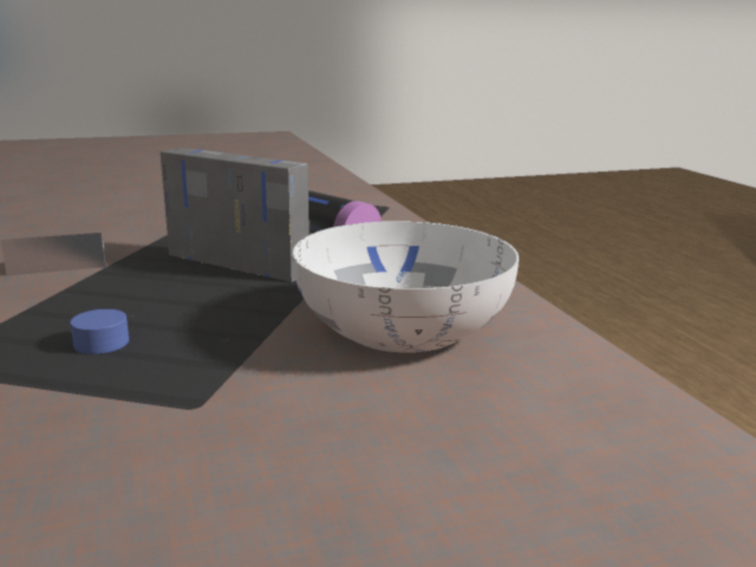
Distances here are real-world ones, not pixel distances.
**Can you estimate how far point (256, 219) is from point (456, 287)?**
~272mm.

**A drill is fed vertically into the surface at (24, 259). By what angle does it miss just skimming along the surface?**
~0°.

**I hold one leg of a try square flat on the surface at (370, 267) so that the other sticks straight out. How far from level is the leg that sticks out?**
~34°.

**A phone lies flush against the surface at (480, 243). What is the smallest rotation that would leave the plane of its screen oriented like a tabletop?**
~86°.

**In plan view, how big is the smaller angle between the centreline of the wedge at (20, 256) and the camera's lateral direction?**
~20°.

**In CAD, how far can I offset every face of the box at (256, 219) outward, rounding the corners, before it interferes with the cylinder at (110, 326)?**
~172mm.

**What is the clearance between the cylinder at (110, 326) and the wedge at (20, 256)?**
~176mm.

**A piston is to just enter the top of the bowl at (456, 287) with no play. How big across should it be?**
~177mm.

